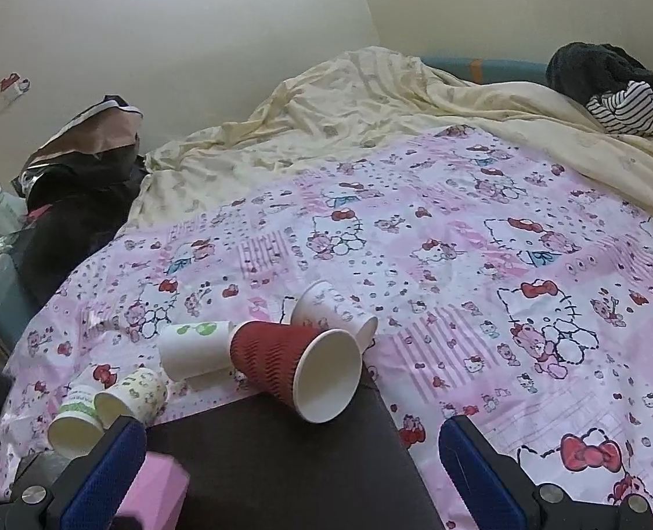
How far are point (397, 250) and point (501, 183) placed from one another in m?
0.283

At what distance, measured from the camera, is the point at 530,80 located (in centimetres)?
77.1

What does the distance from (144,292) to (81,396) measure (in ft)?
0.889

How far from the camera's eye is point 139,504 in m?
0.197

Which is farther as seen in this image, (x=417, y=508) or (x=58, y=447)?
(x=58, y=447)

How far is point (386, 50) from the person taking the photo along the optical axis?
4.323ft

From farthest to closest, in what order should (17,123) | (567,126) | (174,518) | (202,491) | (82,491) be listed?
1. (17,123)
2. (567,126)
3. (202,491)
4. (174,518)
5. (82,491)

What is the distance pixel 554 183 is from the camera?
558 mm

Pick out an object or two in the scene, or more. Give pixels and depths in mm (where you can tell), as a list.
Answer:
- patterned cup [135, 394]: 322 mm
- red ribbed cup [290, 364]: 283 mm
- green-band cup [75, 421]
- board [307, 512]: 235 mm

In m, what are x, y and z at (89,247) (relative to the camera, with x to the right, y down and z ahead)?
(-0.729, -0.080, 0.939)

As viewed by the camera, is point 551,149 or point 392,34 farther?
point 392,34

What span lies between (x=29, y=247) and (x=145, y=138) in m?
0.976

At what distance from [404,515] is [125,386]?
0.305 metres

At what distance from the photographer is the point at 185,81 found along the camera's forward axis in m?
1.360

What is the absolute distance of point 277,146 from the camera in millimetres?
1196

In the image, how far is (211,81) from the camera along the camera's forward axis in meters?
1.399

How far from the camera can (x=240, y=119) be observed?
1.516 m

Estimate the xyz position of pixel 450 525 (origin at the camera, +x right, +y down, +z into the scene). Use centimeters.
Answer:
(9.8, 18.6, 20.0)
